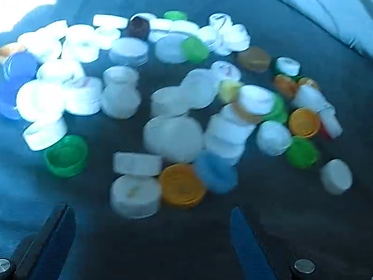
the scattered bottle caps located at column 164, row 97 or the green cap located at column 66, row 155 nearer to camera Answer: The green cap
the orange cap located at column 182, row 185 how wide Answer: 2.5 cm
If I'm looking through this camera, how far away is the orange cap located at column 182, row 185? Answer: 17.0 cm
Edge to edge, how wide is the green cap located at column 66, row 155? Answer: 3.1 cm
